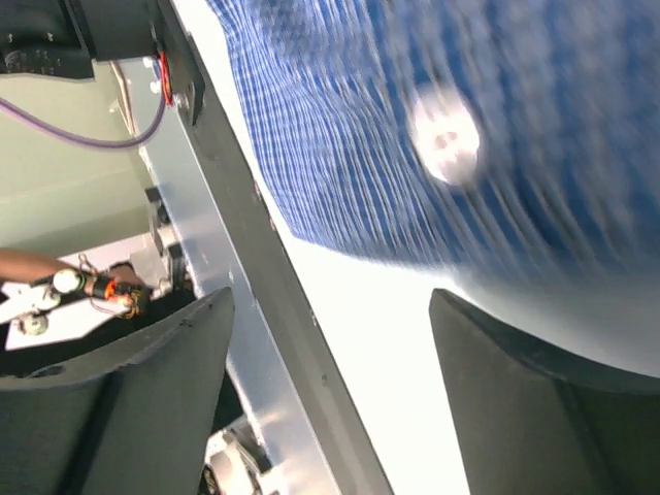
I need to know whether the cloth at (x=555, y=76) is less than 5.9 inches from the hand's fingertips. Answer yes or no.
yes
